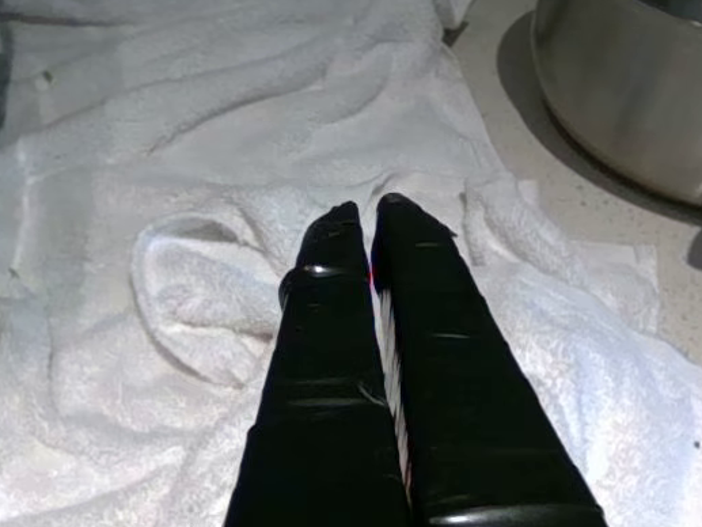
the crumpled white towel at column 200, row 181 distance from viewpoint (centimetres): 45
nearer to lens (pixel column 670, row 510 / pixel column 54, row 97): pixel column 670, row 510
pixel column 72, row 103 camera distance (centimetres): 49
